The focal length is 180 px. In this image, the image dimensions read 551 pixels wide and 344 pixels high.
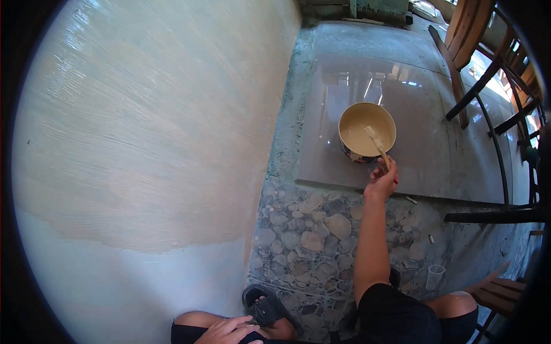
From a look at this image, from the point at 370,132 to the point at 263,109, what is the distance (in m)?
0.342

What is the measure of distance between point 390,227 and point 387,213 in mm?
51

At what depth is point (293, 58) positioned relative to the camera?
2.453 ft

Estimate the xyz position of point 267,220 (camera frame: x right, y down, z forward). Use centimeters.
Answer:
(-5.2, 18.9, 61.3)

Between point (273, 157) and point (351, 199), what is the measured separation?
32.0cm

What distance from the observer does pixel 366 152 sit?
638mm

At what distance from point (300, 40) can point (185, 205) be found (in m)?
0.946

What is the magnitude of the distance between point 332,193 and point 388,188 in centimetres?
22.3

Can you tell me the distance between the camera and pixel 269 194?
2.059 feet

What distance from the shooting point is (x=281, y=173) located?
63.7 centimetres

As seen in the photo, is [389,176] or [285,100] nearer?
[389,176]

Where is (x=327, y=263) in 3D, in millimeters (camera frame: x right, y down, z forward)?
(156, 327, 525)

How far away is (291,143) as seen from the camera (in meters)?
0.657

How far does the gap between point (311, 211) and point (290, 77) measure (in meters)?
0.580

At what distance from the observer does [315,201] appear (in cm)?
58.3

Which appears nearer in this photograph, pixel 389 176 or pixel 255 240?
pixel 389 176

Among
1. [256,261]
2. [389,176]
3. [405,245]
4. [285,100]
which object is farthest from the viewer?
[285,100]

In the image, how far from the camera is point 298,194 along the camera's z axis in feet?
1.982

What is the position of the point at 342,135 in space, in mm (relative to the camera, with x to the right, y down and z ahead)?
(224, -121, 622)

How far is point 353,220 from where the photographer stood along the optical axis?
53.6 cm

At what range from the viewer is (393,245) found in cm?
47.5

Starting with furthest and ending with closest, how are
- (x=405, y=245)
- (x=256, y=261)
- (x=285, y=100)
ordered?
(x=285, y=100) > (x=256, y=261) > (x=405, y=245)

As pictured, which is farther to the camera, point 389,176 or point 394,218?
point 394,218
